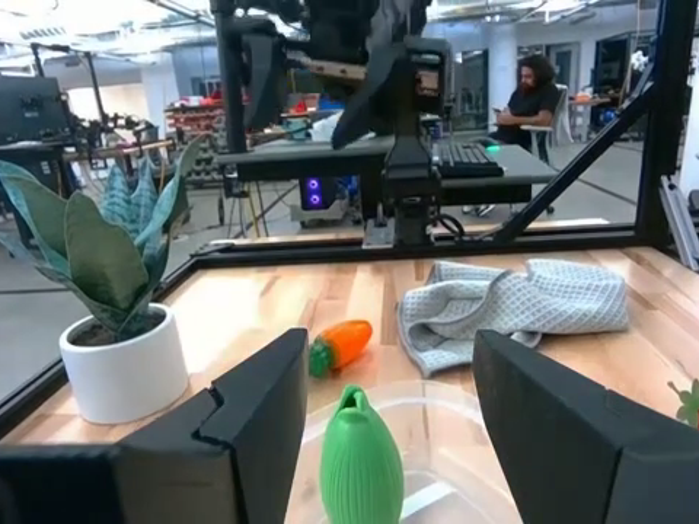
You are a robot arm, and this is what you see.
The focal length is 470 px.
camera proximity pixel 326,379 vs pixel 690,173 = pixel 326,379
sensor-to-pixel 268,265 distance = 85 centimeters
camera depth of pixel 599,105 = 467 centimeters
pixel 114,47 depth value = 484 centimeters
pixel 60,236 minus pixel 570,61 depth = -419 centimeters
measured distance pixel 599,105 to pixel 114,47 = 496 centimeters
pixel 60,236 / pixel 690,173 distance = 387 centimeters
